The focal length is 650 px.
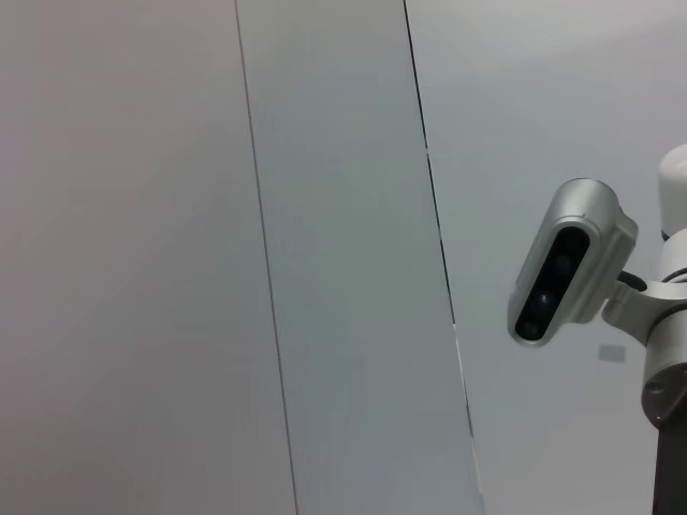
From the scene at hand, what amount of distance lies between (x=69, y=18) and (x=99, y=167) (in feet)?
0.385

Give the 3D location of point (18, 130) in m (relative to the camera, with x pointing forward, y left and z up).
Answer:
(0.454, 0.218, 0.089)

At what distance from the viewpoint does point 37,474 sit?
1.384 feet

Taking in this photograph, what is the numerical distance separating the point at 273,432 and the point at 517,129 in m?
0.400

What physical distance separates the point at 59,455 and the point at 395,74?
0.539 metres

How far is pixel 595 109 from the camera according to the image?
64.7 centimetres

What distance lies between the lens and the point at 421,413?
75.0 cm

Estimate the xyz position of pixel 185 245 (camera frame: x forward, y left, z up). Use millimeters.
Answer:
(556, 128, 13)

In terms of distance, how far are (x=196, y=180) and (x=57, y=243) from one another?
0.152m

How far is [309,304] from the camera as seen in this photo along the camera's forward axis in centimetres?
68.5

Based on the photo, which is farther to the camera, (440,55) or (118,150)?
(440,55)

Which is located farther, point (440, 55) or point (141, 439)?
point (440, 55)

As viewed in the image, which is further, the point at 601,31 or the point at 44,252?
the point at 601,31

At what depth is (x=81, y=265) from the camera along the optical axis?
473mm

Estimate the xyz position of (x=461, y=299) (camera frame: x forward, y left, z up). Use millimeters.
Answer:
(740, -141, -45)

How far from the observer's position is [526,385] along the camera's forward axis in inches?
27.99

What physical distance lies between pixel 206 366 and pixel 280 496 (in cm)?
14.8

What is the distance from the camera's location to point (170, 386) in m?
0.519

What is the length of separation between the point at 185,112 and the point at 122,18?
8.9 centimetres

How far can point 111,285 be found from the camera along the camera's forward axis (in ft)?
1.605

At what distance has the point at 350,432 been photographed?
699 mm
